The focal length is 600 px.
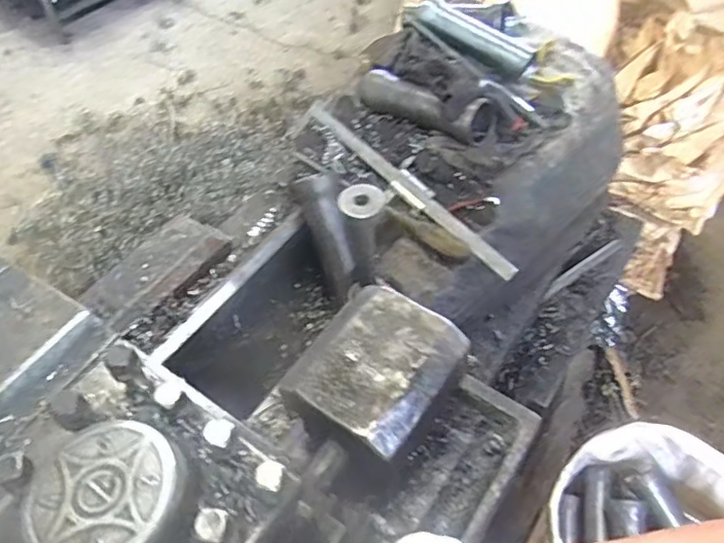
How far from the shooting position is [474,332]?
0.760 m

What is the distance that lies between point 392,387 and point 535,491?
107.4 centimetres

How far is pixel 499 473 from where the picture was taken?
56.1cm

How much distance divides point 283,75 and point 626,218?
149.1 cm

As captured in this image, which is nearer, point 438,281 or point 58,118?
point 438,281

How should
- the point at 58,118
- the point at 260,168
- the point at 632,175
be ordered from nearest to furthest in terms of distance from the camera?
the point at 632,175, the point at 260,168, the point at 58,118

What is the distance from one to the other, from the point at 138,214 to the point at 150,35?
44.45 inches

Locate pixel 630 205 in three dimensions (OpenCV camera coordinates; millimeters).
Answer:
(577, -142, 1256)

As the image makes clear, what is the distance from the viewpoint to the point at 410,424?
498 millimetres

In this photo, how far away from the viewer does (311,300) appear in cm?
84.0

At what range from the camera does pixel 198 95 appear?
88.60 inches

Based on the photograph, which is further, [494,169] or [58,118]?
[58,118]

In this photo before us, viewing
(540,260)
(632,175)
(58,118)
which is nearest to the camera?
(540,260)

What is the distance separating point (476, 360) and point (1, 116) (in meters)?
2.170

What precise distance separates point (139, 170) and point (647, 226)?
1.403 m

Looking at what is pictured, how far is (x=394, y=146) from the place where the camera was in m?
0.791

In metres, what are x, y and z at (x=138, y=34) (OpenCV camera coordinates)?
(-0.919, -0.978, 2.476)

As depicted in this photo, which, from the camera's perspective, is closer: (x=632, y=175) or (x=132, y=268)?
(x=132, y=268)

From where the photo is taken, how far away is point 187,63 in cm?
236.6

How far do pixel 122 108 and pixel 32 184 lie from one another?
423mm

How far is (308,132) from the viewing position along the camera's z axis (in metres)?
0.881

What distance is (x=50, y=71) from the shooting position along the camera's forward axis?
2333 millimetres

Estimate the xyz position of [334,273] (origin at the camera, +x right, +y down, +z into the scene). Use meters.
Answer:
(-0.035, 0.001, 0.793)
